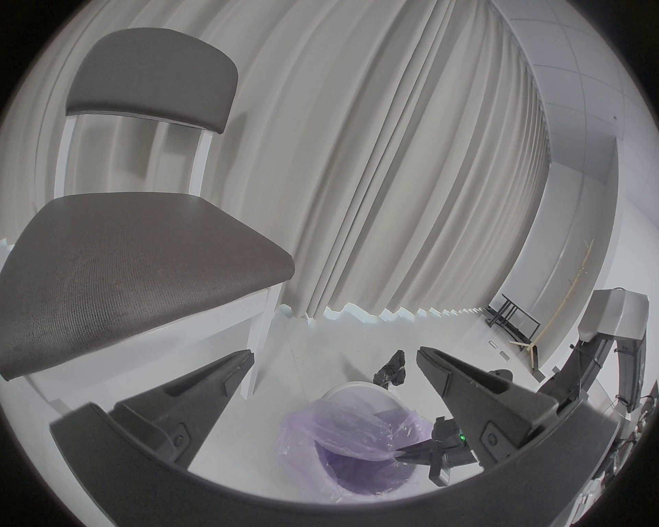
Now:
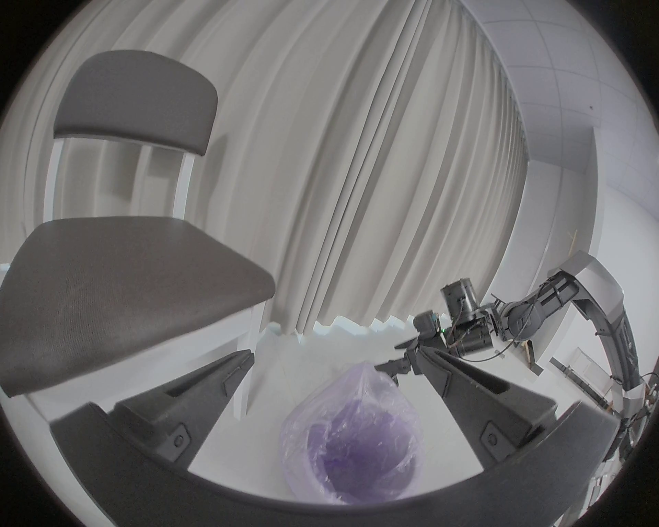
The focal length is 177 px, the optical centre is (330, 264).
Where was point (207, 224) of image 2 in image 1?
[222, 202]
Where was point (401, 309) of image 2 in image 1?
[412, 301]
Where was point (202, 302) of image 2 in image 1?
[220, 279]
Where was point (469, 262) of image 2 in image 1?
[484, 259]
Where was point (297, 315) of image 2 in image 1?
[308, 299]
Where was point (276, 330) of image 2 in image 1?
[287, 313]
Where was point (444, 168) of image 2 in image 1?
[467, 161]
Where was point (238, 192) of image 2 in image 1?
[256, 171]
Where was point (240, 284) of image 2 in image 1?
[259, 263]
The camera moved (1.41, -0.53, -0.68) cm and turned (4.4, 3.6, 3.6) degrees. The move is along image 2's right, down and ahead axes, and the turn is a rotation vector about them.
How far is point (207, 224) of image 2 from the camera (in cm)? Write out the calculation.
Match in image 1: (222, 202)
Lens distortion: too large to triangulate
Depth by eye ≈ 48.5 cm
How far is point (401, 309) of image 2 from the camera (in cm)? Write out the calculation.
Match in image 1: (412, 301)
Lens distortion: small
Without the rotation = (412, 301) rotated by (-4.4, -3.6, -3.6) degrees = (403, 309)
Shift in x = 403 - 401 = 2 px, too small to triangulate
Depth by eye ≈ 119.3 cm
